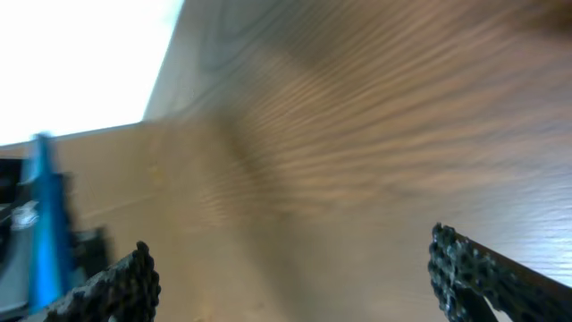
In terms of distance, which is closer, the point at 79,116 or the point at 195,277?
the point at 79,116

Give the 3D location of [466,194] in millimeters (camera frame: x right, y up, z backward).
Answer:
(119, -23, -186)

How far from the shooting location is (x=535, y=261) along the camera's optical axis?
16.6cm

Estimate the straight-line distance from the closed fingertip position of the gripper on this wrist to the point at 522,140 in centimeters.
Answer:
15.2

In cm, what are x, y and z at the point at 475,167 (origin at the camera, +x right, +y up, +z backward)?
(11.9, -0.5, -17.9)

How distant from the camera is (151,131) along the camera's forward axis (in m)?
0.765

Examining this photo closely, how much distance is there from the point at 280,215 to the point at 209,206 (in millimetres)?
239

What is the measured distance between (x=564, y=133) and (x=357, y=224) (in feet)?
0.529

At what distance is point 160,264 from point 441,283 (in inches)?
33.67

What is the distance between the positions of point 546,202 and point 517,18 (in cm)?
9.8

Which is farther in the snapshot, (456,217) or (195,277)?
(195,277)

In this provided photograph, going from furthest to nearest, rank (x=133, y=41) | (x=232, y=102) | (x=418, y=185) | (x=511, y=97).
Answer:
1. (x=133, y=41)
2. (x=232, y=102)
3. (x=418, y=185)
4. (x=511, y=97)

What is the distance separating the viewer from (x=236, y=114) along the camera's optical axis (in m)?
0.394

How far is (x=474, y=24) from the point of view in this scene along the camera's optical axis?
0.161m

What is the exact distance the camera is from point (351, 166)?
0.844 feet

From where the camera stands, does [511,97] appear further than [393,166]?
No

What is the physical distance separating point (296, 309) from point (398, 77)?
0.334 m

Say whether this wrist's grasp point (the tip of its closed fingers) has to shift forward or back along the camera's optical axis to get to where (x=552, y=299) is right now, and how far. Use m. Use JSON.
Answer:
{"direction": "back", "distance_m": 0.039}

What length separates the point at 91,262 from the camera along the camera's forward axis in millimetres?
233

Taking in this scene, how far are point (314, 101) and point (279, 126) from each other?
0.209 ft

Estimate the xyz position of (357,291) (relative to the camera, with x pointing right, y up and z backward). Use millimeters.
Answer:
(75, -133, -292)

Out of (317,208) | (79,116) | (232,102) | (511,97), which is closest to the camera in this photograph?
(511,97)

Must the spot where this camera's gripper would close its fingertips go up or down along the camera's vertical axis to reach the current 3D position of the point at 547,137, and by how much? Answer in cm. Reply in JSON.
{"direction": "up", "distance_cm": 4.6}

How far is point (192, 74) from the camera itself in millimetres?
473

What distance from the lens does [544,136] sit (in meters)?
0.150

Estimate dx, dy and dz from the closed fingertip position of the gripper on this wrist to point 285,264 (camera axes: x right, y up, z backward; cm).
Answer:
(0.3, -10.6, -29.5)

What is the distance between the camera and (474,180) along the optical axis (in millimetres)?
181
